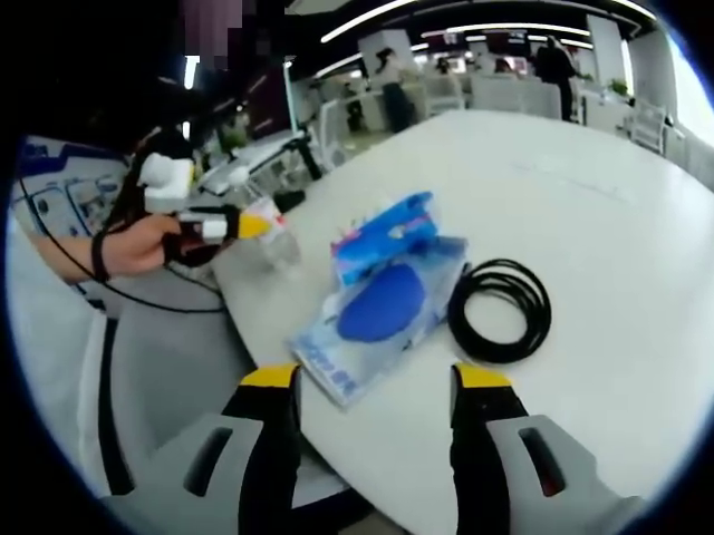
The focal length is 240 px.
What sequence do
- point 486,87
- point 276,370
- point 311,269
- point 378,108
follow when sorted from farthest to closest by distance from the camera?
1. point 378,108
2. point 486,87
3. point 311,269
4. point 276,370

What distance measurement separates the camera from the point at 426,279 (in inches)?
9.96

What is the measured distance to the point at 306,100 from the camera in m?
3.712

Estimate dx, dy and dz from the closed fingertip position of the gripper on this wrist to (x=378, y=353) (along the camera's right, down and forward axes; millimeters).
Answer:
(-1, 30, 81)

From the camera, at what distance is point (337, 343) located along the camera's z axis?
0.231 meters

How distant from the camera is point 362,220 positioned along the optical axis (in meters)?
0.400

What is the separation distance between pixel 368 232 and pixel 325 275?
11.3cm

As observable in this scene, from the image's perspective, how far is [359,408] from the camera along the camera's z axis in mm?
182

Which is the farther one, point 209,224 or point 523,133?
point 523,133

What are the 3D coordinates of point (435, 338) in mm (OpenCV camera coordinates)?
(65, 73, 212)

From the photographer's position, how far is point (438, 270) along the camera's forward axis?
0.252 m

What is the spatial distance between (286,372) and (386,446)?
13.0cm

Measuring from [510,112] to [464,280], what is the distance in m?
1.015

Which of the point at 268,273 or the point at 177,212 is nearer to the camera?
the point at 177,212

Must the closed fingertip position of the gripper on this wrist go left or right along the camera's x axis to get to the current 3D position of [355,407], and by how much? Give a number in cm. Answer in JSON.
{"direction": "left", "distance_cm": 2.3}

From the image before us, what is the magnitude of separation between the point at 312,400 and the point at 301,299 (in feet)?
0.466

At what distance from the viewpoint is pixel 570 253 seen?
217 mm

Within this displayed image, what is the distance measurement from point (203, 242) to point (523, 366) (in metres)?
0.399

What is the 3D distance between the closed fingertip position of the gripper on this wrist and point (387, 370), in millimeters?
83

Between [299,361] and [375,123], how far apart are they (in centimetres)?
427.2

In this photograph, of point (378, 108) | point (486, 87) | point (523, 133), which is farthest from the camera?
point (378, 108)

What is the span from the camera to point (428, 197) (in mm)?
243

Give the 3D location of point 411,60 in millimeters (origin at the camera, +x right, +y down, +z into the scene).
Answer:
(644, -3011, 2544)

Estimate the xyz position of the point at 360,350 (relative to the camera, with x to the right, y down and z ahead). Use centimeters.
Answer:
(-0.7, 8.6, 21.8)

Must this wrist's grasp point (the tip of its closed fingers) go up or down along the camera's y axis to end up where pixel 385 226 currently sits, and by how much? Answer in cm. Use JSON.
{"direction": "up", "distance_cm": 9.3}

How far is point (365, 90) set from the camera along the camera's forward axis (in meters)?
3.550

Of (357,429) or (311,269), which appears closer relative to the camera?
(357,429)
